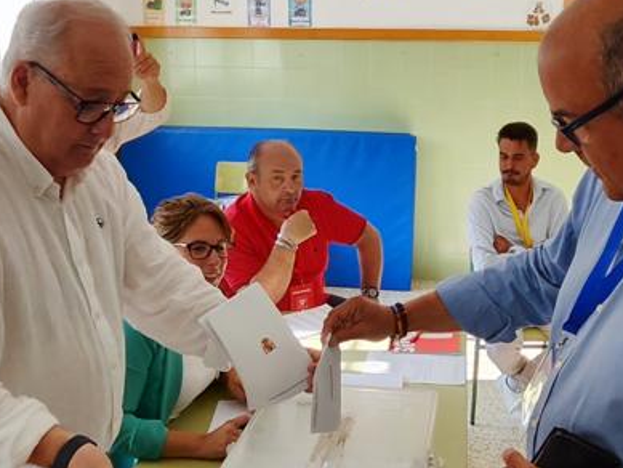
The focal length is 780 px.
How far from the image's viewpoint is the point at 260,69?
5.79 m

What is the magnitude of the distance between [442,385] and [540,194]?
217 cm

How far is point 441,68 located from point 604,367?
465 centimetres

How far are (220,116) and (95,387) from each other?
4516mm

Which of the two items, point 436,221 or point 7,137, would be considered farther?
point 436,221

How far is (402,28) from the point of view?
18.0 ft

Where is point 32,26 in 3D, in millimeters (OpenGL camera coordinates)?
(-449, 336, -1344)

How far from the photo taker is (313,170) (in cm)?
554

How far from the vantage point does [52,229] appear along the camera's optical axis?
151cm

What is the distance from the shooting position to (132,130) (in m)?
5.38

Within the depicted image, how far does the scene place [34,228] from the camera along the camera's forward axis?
1.47 m

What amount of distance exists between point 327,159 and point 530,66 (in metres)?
1.55

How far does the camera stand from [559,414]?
1.18 metres

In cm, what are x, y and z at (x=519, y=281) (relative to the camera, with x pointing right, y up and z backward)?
(46, -10, -169)

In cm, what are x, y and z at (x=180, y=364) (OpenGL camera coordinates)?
(-35, -36, -217)

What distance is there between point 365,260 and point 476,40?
2.20 metres

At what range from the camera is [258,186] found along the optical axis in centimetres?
349

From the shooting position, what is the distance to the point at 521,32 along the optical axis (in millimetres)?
5331

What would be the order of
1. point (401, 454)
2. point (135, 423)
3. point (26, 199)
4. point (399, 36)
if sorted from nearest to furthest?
point (401, 454)
point (26, 199)
point (135, 423)
point (399, 36)

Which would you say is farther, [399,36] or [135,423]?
[399,36]

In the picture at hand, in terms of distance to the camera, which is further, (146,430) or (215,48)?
(215,48)

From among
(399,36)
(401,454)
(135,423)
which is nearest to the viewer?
(401,454)

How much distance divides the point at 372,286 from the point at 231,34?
2.61 meters
